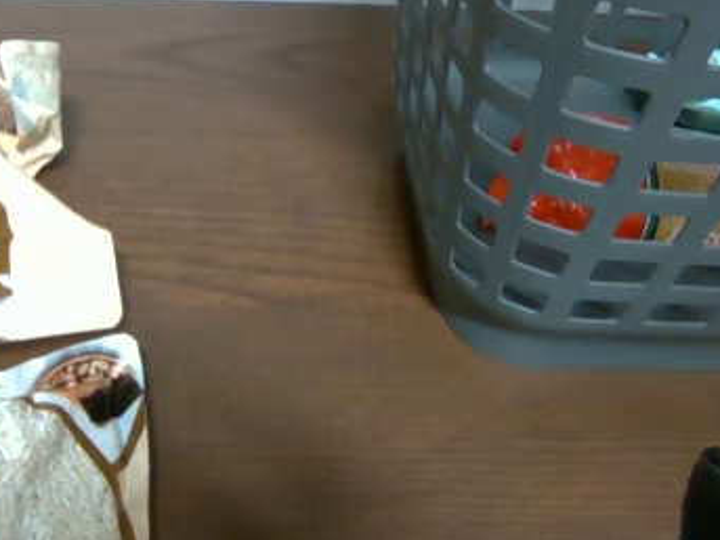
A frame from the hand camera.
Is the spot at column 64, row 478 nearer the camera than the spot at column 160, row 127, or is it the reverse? The spot at column 64, row 478.
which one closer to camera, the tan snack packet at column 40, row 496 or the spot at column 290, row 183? The tan snack packet at column 40, row 496.
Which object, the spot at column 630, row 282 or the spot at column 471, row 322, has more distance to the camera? The spot at column 471, row 322.
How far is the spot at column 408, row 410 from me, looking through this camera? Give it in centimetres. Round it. ~29cm.
